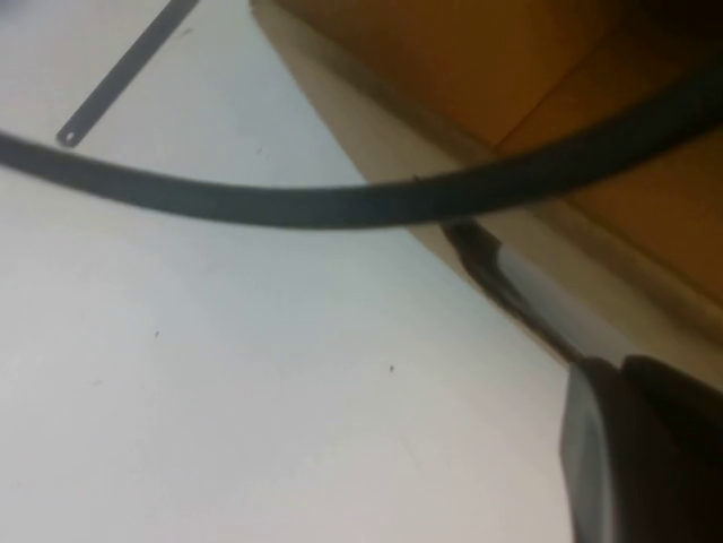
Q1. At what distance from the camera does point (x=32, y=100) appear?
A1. Point (x=32, y=100) sits about 62.5 centimetres away.

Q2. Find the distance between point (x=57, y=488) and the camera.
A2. Maybe 44.4 centimetres.

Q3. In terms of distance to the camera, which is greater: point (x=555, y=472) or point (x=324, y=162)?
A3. Probably point (x=324, y=162).

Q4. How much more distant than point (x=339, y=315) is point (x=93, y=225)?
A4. Something like 9.7 centimetres.

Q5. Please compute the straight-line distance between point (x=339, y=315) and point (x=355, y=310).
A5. Best guess: 1.1 centimetres.

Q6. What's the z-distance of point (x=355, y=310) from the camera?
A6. About 43.5 centimetres.

